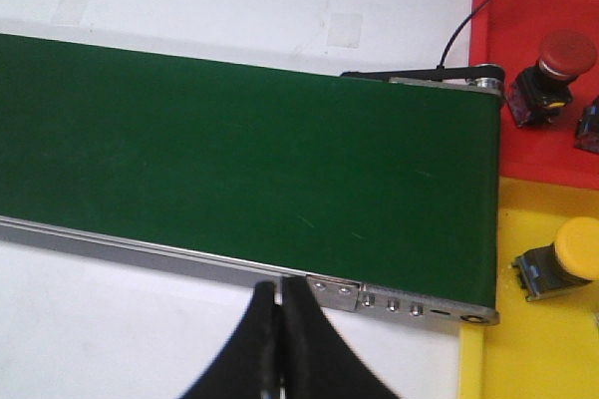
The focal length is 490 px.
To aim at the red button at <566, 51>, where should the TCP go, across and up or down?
Move 19.6 centimetres right and 3.7 centimetres up to align with the red button at <566, 51>.
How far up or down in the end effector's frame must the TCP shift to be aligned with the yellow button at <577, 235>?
The gripper's vertical error to the yellow button at <577, 235>, expressed in its own frame, is 5.8 centimetres down.
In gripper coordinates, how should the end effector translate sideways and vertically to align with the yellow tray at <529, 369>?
The in-plane displacement from the gripper axis to the yellow tray at <529, 369> amounts to 16.4 centimetres right and 16.1 centimetres down.
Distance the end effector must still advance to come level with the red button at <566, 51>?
Estimated 25.8 centimetres.
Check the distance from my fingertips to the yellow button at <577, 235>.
The fingertips are 24.3 centimetres from the yellow button at <577, 235>.
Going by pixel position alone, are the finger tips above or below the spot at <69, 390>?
The finger tips appear above the spot at <69, 390> in the camera image.
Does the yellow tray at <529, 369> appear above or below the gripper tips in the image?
The yellow tray at <529, 369> appears below the gripper tips in the image.
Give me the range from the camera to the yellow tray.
About 33.0 centimetres.
